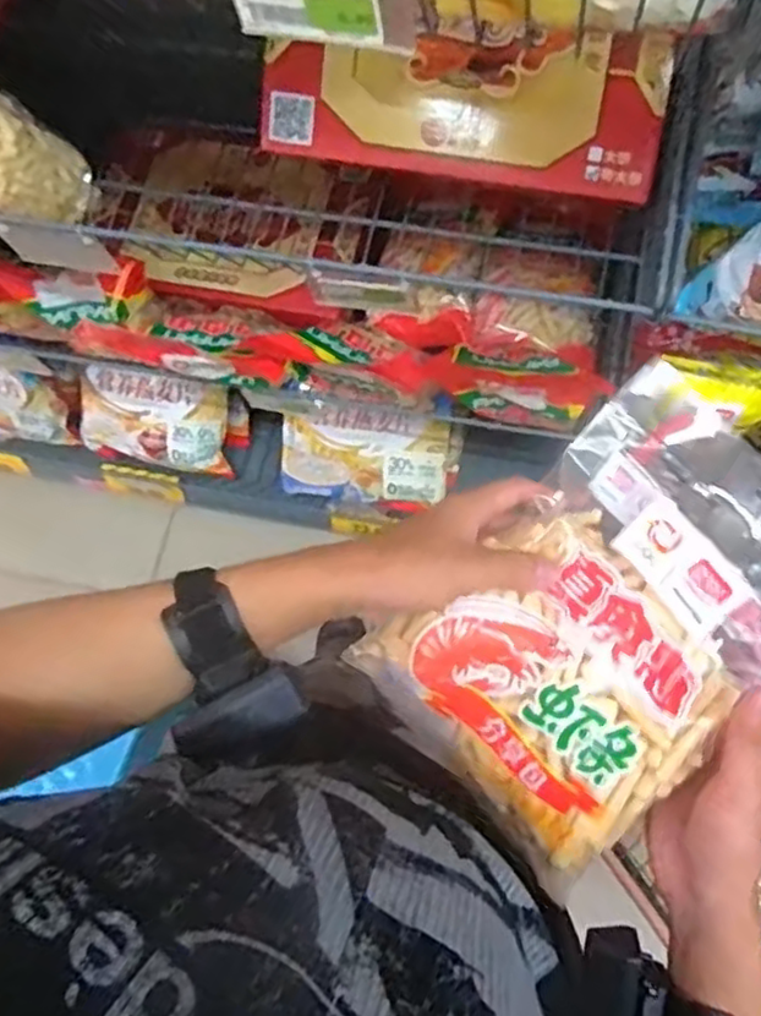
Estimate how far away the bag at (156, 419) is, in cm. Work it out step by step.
Edge pixels: (81, 406), (226, 433)
Physical size: about 25.4 cm
Size in pixels = sqrt((226 - 81)^2 + (433 - 406)^2) = 147 px
Focal length: about 780 px
Distance = focal length * physical size / size in pixels = 780 * 25.4 / 147 = 134.8 cm
